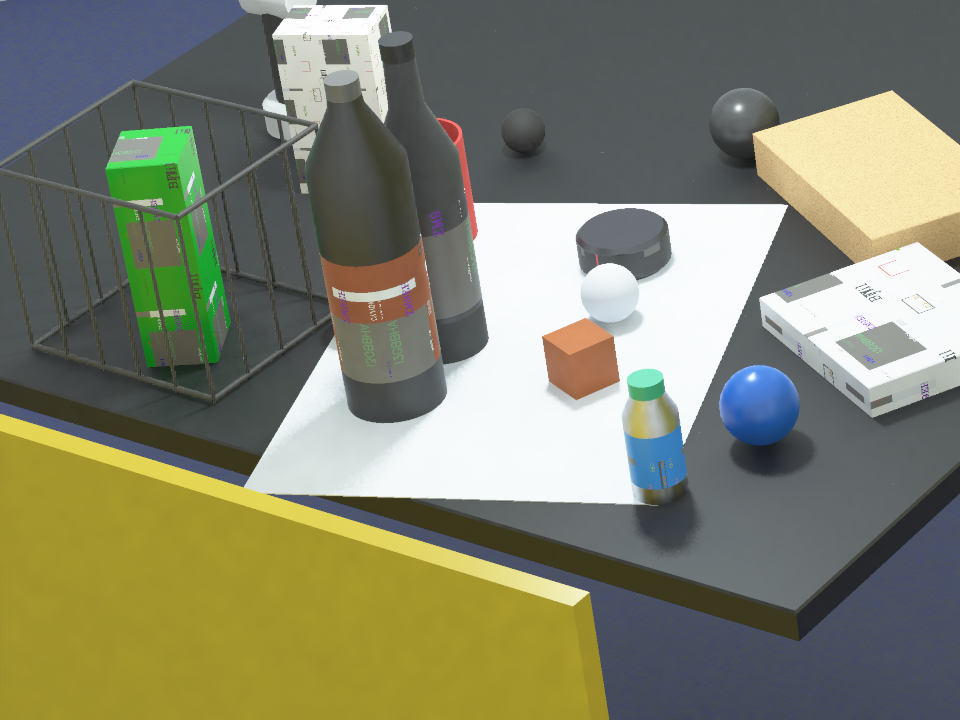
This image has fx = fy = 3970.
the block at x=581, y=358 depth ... 3.40 m
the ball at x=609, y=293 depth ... 3.49 m
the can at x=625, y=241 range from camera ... 3.58 m
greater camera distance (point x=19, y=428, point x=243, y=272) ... Point x=243, y=272
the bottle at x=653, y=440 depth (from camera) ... 3.22 m
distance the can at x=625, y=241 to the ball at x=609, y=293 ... 0.10 m
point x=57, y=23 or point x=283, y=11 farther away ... Point x=57, y=23
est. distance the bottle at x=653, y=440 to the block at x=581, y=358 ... 0.20 m
